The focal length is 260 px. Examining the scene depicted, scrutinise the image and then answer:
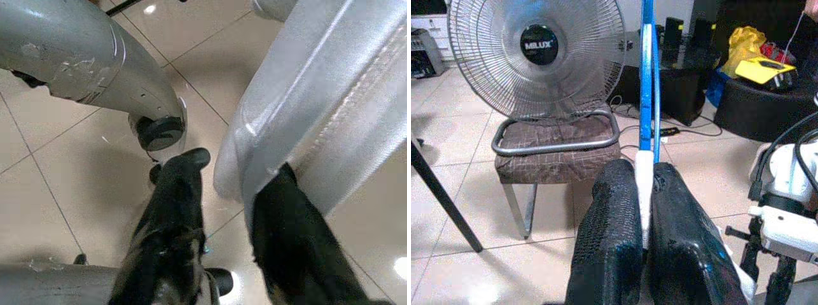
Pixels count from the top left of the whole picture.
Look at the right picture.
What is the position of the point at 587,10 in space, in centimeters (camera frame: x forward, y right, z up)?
(67.4, -7.8, 38.1)

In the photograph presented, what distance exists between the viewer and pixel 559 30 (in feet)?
2.242

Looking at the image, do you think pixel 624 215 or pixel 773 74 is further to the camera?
pixel 773 74

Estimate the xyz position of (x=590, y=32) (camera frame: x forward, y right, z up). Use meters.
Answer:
(0.702, -0.072, 0.335)

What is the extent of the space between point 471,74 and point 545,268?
69.7 centimetres

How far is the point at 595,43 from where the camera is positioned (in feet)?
2.357

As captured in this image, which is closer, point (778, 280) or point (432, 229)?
point (778, 280)

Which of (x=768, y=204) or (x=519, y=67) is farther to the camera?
(x=519, y=67)

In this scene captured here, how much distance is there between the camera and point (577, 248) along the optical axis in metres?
0.062

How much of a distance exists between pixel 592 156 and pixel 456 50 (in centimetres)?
47.5

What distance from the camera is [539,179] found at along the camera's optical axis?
0.833 m

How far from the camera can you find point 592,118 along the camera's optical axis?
1.000m

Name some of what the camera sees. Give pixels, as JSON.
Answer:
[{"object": "blue bar", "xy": [647, 82]}]

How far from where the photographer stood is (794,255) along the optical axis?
24.2 centimetres

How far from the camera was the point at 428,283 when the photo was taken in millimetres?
885

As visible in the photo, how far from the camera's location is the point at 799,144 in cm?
28.8

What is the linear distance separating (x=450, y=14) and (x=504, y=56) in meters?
0.148

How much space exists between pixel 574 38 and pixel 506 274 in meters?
0.826
